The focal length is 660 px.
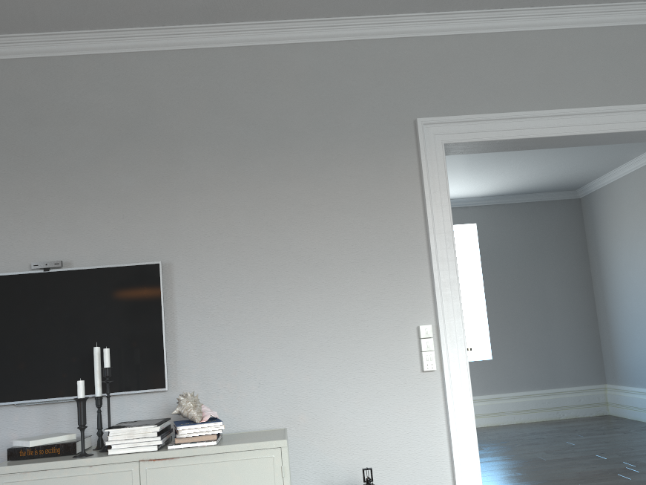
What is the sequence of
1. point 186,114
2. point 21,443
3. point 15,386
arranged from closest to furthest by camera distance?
point 21,443 < point 15,386 < point 186,114

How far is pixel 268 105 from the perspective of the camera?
11.0ft

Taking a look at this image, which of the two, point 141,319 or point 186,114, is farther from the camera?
point 186,114

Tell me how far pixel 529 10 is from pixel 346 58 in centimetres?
98

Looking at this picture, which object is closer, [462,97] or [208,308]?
[208,308]

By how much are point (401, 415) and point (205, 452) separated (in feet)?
3.33

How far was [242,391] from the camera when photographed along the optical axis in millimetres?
3109

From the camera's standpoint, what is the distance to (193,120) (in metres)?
3.31

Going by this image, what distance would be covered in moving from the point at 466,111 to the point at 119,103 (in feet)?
5.76

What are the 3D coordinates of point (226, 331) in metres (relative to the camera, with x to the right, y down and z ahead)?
(-0.46, 0.43, 3.15)

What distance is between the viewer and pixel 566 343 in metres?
7.94

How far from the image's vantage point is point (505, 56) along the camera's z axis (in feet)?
11.3

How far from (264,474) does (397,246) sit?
1.28m

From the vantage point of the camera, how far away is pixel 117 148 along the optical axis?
3.26 meters

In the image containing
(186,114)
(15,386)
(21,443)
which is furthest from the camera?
(186,114)

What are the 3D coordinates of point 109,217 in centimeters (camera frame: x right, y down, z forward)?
(-104, -12, 320)

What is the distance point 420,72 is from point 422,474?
2.00m

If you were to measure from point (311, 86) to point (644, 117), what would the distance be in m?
1.74

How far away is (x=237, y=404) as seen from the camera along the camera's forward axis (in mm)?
3099

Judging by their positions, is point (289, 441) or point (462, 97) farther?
point (462, 97)

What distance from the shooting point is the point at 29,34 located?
324cm

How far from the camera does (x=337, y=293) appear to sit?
3207 millimetres

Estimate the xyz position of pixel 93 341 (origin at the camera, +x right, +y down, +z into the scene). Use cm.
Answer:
(-107, 46, 307)
